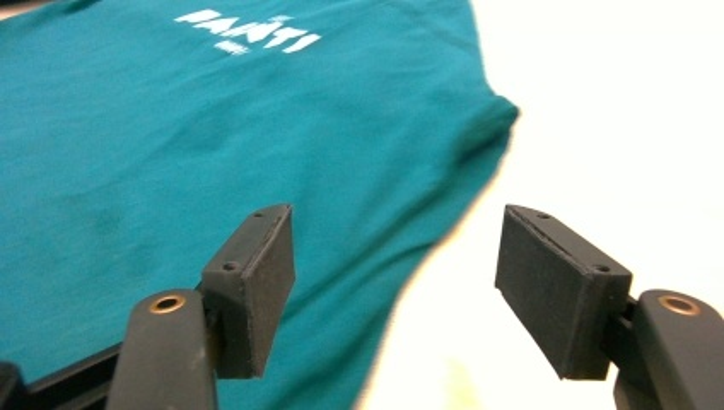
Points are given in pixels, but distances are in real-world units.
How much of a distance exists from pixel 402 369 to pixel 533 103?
0.572ft

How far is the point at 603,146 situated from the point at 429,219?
109 mm

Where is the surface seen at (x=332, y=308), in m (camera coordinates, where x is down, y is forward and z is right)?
(0.039, 0.141, -0.011)

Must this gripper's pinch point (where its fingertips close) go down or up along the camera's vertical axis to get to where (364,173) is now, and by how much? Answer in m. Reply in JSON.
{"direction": "up", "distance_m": 0.022}

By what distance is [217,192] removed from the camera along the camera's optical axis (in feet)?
0.601

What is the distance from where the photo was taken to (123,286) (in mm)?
152

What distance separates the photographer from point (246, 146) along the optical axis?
0.661 feet

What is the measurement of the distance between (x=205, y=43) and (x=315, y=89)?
111 mm

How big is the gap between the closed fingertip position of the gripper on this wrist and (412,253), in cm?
5.0

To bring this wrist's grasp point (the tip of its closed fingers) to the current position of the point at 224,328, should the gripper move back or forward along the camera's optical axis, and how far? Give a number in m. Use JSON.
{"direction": "back", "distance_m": 0.044}

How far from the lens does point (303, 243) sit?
0.518 ft

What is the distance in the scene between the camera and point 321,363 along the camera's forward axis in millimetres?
130

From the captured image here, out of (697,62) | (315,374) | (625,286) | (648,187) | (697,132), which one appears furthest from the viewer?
(697,62)

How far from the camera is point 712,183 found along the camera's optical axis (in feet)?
0.582

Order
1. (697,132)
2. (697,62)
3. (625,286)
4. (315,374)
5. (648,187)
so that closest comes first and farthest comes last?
(625,286) → (315,374) → (648,187) → (697,132) → (697,62)

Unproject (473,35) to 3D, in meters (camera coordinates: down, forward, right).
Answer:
(-0.125, 0.272, 0.083)

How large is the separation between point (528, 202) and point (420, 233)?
5.5cm

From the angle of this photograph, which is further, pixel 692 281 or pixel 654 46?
pixel 654 46

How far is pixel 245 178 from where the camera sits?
7.38 inches

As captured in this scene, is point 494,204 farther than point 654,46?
No

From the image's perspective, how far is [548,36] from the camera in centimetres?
27.1

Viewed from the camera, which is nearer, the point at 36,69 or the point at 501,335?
the point at 501,335

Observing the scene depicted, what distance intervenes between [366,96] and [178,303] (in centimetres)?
17.9

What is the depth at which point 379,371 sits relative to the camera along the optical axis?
0.129 metres

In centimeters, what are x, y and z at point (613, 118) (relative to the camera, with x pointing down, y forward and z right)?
(-4.9, 21.1, 14.4)

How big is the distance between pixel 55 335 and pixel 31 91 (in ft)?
0.641

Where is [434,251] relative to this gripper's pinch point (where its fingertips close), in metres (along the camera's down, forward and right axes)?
(0.013, 0.046, 0.022)
